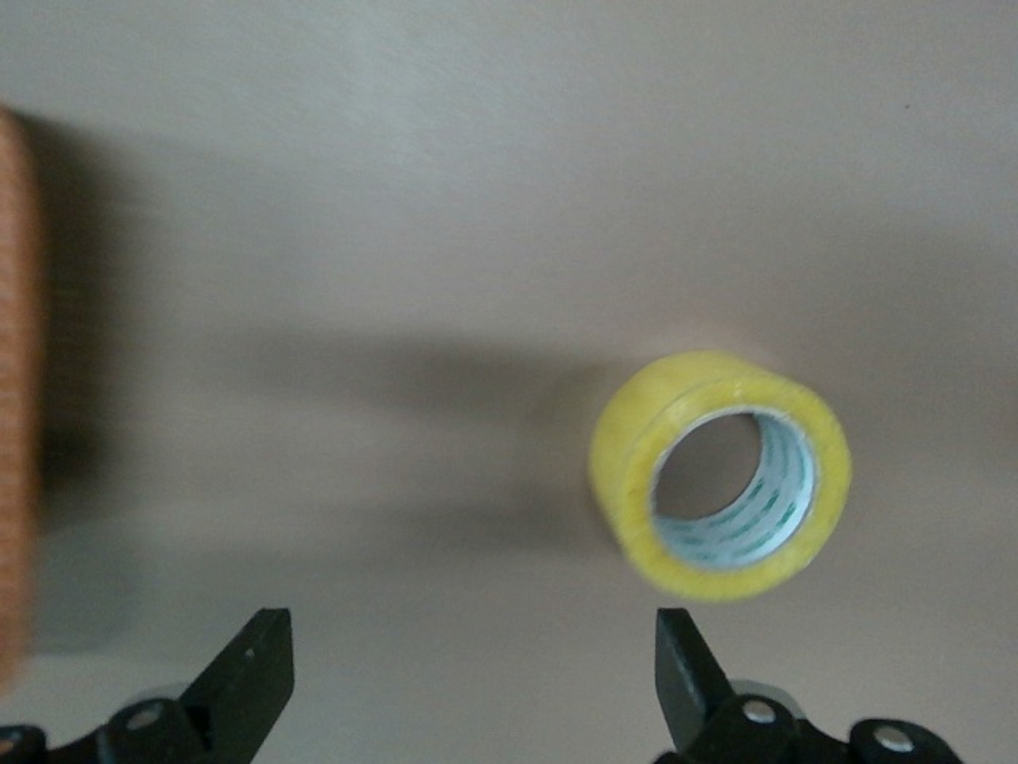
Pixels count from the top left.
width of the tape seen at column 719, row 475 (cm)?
Best guess: 12.0 cm.
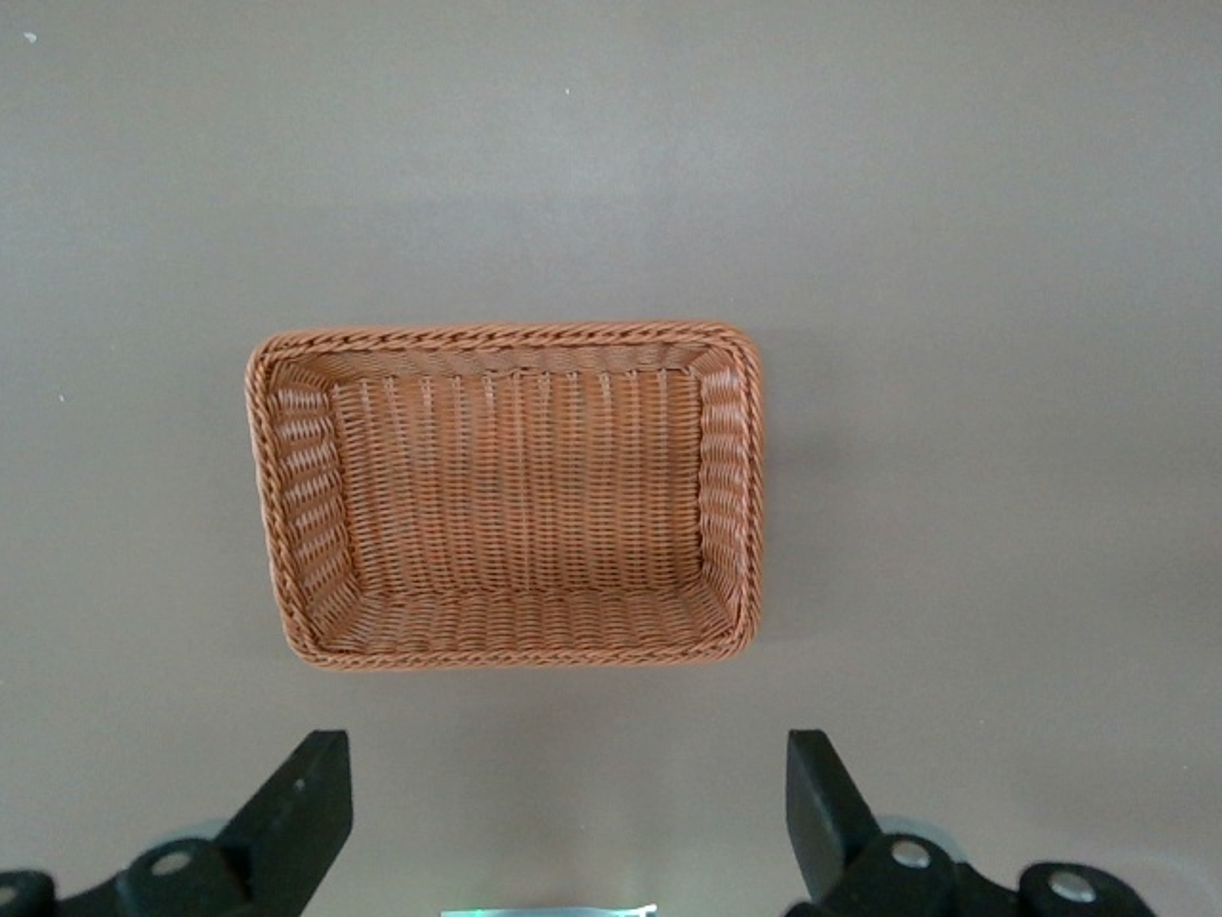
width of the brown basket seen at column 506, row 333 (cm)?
Best guess: 23.8 cm.
